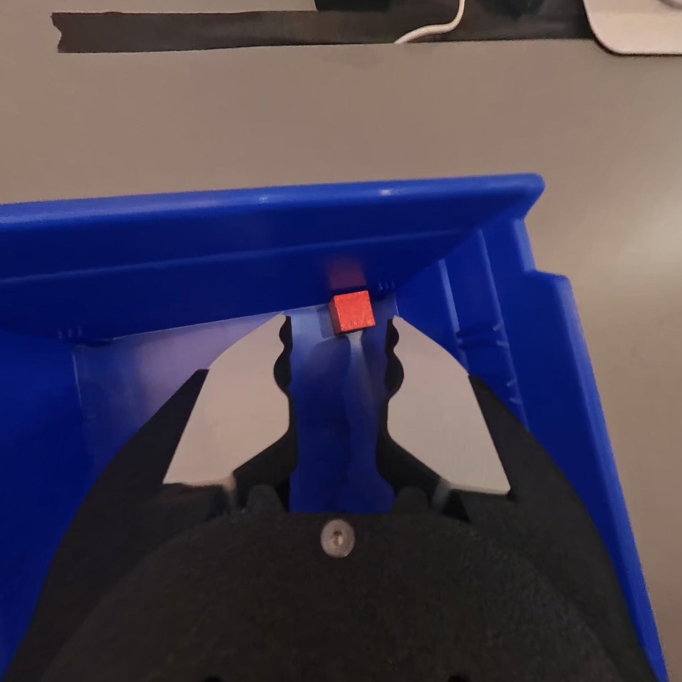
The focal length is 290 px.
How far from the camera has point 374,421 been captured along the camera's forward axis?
0.179 meters

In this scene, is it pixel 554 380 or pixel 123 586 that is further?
pixel 554 380

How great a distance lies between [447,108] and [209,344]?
0.237 metres

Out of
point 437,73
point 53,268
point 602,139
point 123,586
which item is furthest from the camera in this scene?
point 602,139

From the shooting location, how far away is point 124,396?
15.2 cm

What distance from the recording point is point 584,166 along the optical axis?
234 mm

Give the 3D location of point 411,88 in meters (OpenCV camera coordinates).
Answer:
(0.051, -0.182, 0.206)

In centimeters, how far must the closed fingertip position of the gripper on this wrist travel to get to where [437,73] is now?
21.2

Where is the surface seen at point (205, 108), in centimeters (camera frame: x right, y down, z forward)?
(-8.4, -14.3, 17.6)

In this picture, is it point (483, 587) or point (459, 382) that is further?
point (459, 382)

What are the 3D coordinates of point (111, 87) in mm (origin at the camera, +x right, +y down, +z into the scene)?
(-133, -147, 166)

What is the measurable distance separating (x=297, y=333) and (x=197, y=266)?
3.20 inches

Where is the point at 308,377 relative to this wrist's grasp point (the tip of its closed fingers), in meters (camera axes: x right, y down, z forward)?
(-0.019, 0.032, 0.029)

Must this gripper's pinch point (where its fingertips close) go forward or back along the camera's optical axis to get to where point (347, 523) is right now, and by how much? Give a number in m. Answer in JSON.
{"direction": "back", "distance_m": 0.092}

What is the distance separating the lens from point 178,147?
17.1cm

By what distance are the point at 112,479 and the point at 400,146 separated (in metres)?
0.235

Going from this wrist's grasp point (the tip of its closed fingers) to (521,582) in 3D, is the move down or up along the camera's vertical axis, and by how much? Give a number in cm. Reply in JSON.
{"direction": "down", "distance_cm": 4.8}

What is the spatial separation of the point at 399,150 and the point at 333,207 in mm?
158

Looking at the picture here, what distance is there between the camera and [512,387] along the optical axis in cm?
11.6

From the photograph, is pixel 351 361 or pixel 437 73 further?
pixel 437 73

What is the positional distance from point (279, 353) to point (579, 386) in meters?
0.099

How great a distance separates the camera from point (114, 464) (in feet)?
0.209

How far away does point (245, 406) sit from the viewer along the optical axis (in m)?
0.079

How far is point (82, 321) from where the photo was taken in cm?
12.3

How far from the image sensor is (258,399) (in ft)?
0.267

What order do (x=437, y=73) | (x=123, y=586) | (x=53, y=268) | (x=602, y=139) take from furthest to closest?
(x=602, y=139) > (x=437, y=73) > (x=53, y=268) > (x=123, y=586)

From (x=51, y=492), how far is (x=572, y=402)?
20.9 cm
